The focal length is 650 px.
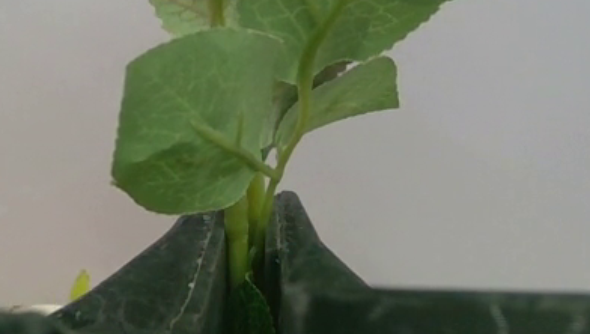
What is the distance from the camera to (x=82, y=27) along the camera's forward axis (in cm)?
38.9

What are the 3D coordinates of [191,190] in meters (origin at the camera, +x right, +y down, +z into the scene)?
(-0.015, 0.003, 0.092)

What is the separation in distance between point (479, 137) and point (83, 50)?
0.242 metres

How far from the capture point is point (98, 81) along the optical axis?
40.0cm

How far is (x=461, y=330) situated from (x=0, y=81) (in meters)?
0.453

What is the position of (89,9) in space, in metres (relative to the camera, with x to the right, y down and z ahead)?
(-0.125, -0.096, 0.383)

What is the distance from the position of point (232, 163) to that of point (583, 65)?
0.885 feet

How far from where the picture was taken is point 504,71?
33.2 cm

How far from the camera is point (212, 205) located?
0.097 m

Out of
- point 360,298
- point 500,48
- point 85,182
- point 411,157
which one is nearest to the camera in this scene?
point 360,298

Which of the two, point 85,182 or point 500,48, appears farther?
point 85,182

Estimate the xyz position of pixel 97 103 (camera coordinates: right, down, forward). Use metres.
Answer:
(-0.126, -0.041, 0.405)

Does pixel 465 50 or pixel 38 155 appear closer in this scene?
pixel 465 50

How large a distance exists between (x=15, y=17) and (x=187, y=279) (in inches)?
14.79

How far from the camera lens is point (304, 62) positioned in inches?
3.80

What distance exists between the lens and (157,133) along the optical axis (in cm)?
8.2

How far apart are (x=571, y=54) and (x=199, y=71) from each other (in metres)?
0.277

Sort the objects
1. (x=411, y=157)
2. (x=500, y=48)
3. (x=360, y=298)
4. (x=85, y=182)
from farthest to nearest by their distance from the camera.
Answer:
(x=85, y=182)
(x=411, y=157)
(x=500, y=48)
(x=360, y=298)

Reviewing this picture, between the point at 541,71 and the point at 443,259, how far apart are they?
122mm

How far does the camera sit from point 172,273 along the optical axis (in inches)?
3.60

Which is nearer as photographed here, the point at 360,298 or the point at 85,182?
the point at 360,298

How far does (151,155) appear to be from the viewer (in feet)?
0.271

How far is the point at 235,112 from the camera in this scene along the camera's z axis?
0.087 m
